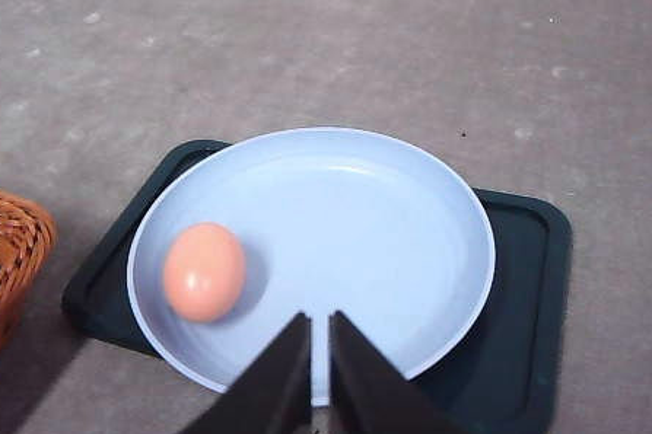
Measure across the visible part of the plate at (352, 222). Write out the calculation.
Real span ≈ 19.4 cm
Edges: (136, 319), (483, 210)
Span in the image = √((483 - 136)² + (319 - 210)²) = 364 px
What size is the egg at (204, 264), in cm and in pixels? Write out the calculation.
Real span ≈ 5.2 cm
Edges: (204, 223), (204, 321)
Span in the image = 321 - 223 = 98 px
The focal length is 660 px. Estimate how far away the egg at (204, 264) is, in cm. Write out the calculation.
Depth = focal length · real span / span in the image = 660 · 5.2 / 98 = 35.0 cm
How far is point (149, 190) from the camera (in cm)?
43.5
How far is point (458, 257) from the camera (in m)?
0.367
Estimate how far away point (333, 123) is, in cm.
48.6
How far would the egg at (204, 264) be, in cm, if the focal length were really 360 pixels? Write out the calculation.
Depth = focal length · real span / span in the image = 360 · 5.2 / 98 = 19.1 cm
